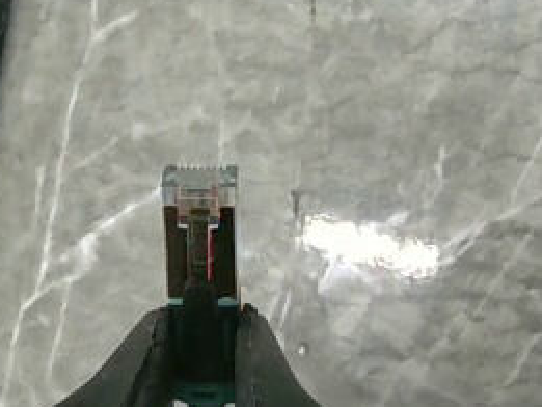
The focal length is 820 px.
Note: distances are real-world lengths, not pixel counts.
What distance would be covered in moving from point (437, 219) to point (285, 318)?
0.074 m

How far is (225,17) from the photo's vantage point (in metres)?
0.298

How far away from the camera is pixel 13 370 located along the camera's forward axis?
0.424m

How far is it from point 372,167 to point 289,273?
54mm

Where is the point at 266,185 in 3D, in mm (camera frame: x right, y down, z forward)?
(-2, -6, 299)

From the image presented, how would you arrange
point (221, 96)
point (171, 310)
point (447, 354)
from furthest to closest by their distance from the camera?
point (221, 96) → point (447, 354) → point (171, 310)

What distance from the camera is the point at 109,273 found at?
362mm

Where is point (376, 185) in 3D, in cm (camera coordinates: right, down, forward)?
(3.4, -0.6, 27.0)

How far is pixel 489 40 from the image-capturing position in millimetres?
240

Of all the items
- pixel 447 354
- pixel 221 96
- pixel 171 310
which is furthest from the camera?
pixel 221 96

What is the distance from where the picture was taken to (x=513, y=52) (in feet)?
0.773

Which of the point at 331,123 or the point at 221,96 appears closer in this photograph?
the point at 331,123

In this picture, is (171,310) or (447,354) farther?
(447,354)

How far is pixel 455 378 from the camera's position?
10.35 inches

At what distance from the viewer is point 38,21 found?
36.5 centimetres

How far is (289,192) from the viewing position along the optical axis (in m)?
0.293

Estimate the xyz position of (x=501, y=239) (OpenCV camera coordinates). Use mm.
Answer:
(68, 11, 246)

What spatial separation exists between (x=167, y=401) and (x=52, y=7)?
27.3 cm

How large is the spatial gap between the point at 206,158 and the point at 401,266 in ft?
0.294

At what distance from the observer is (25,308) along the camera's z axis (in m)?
0.407

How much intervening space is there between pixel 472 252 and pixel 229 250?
14.1cm

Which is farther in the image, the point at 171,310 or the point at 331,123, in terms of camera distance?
the point at 331,123

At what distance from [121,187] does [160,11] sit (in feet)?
0.253
